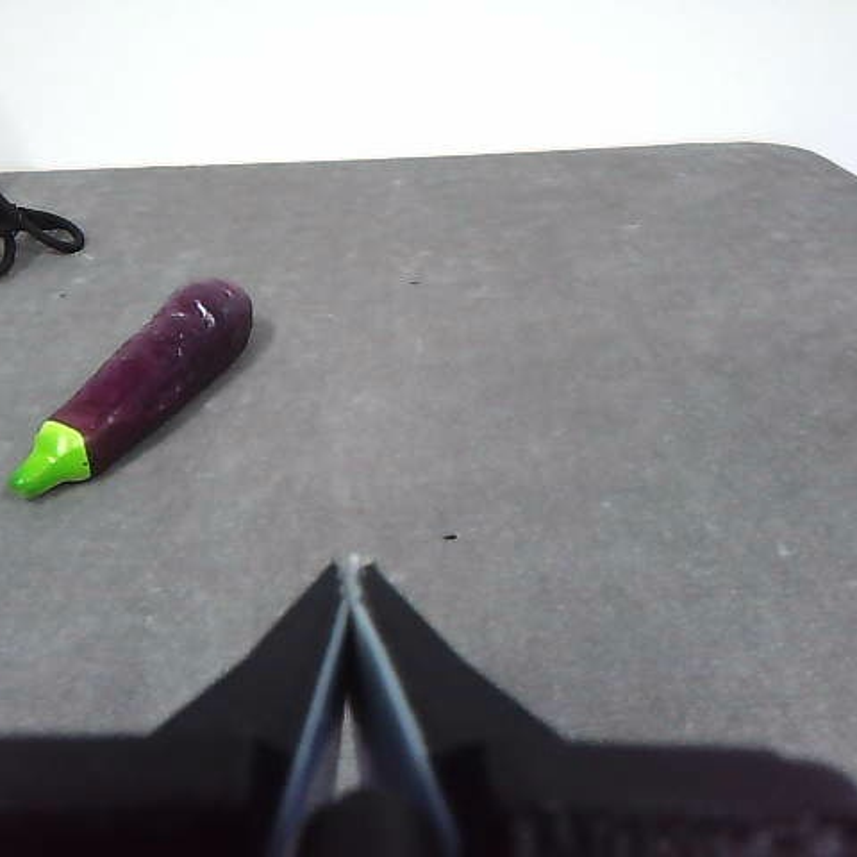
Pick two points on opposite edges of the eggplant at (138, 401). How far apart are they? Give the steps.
True size ≈ 3.7 cm
Edges: (102, 365), (161, 424)
Size in the image = sqrt((161 - 102)^2 + (424 - 365)^2) = 83 px
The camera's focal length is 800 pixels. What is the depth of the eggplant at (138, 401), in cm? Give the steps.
Depth = focal length * true size / size in the image = 800 * 3.7 / 83 = 35.7 cm
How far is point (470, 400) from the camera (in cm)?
39.2
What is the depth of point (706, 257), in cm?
53.1
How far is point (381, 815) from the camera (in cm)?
8.5
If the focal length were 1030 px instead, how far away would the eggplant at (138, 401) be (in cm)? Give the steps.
Depth = focal length * true size / size in the image = 1030 * 3.7 / 83 = 45.9 cm
